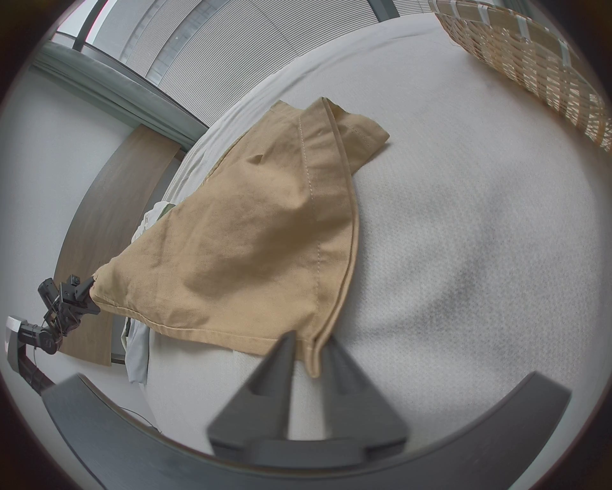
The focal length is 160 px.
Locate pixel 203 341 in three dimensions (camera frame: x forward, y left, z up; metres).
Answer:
(0.111, 0.085, -0.079)

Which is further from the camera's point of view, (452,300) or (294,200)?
(294,200)

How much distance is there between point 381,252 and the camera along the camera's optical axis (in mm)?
73

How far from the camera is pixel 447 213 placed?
0.193 ft

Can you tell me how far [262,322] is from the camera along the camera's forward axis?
94 millimetres

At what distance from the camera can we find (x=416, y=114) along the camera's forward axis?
0.08 meters

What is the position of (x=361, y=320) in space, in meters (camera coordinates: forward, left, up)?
(0.068, -0.025, -0.033)

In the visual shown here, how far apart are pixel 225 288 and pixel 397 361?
11.4cm

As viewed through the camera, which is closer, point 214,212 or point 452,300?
point 452,300

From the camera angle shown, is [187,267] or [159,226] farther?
[159,226]

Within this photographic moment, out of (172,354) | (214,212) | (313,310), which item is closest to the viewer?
(313,310)

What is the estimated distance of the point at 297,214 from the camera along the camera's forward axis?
0.09 meters

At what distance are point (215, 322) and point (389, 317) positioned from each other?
12.1 cm

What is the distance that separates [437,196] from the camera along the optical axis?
6.4 cm

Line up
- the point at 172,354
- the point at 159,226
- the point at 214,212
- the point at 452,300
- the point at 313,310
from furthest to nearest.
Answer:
the point at 172,354
the point at 159,226
the point at 214,212
the point at 313,310
the point at 452,300

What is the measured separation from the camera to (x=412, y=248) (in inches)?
2.54

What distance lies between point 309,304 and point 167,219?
17.4cm

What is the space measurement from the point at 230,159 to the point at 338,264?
9.26 inches

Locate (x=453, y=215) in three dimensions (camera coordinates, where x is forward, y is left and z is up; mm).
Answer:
(57, -65, 13)

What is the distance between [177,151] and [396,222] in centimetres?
152.5

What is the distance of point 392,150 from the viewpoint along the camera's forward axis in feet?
0.28

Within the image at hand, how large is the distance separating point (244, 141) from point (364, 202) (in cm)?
21.7

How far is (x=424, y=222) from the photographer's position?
0.211 ft
